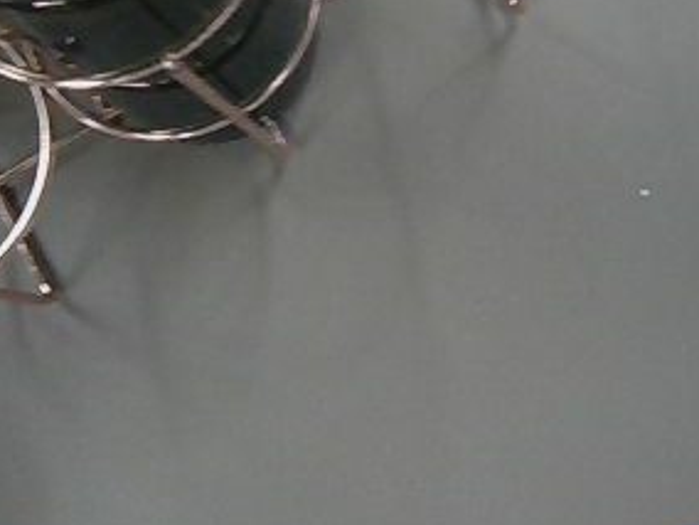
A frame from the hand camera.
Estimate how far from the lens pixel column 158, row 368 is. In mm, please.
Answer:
365 millimetres
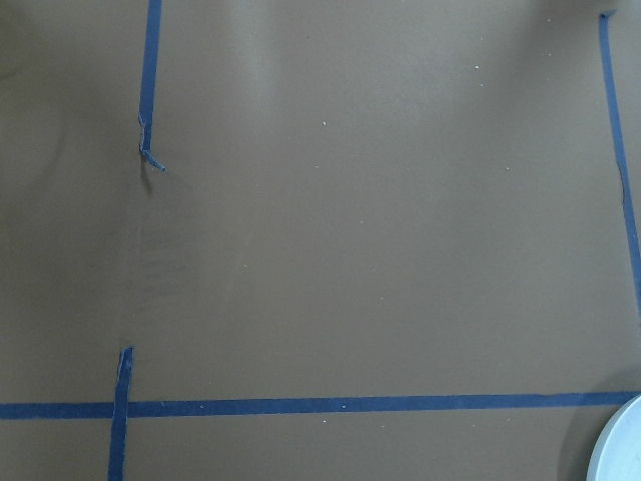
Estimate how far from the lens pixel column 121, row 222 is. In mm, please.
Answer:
325 millimetres
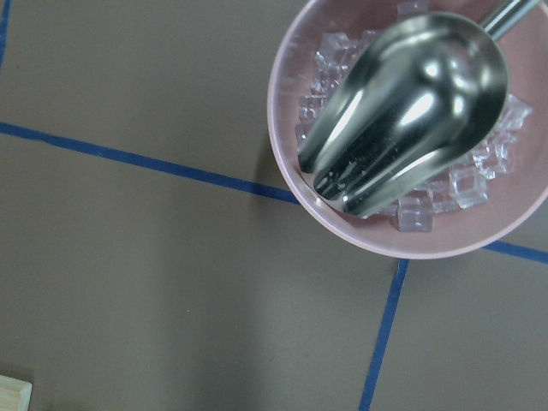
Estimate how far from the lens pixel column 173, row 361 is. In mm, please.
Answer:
369 millimetres
